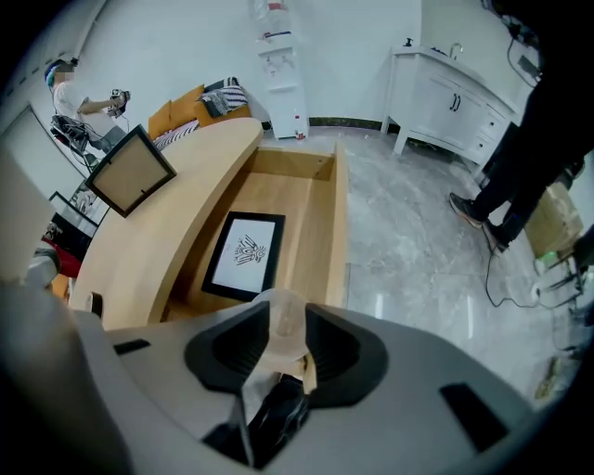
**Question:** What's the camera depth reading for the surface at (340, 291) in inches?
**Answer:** 4.7

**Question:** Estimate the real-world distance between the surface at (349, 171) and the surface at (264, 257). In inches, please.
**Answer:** 33.6

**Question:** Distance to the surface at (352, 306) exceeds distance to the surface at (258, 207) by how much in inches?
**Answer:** 7.0

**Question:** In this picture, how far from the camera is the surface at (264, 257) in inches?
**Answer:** 8.6

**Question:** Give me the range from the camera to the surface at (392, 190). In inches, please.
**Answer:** 26.9

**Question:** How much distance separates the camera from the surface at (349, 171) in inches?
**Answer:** 31.6

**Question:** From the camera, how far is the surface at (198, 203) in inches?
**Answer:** 5.9

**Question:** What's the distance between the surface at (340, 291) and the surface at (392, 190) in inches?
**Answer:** 33.5

